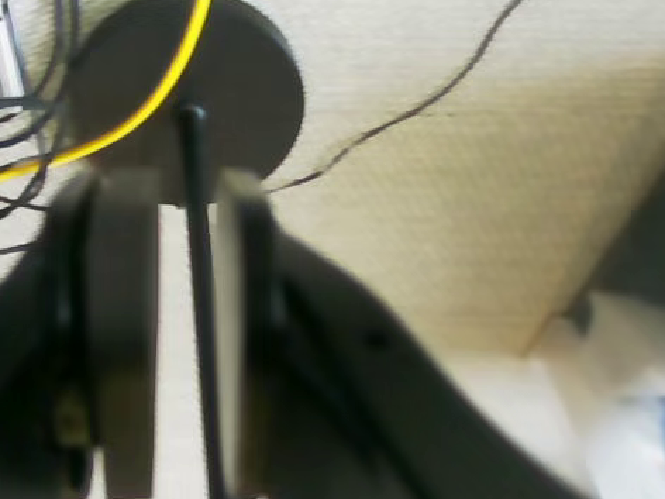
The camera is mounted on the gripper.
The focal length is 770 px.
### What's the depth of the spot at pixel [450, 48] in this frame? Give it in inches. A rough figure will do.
29 inches

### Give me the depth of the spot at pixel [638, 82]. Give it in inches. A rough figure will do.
31 inches

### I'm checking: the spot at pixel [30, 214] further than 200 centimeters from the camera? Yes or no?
no

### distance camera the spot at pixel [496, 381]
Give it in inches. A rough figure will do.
45 inches

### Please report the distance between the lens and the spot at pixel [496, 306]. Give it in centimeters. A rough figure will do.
101 centimeters

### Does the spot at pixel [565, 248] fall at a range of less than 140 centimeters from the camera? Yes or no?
yes

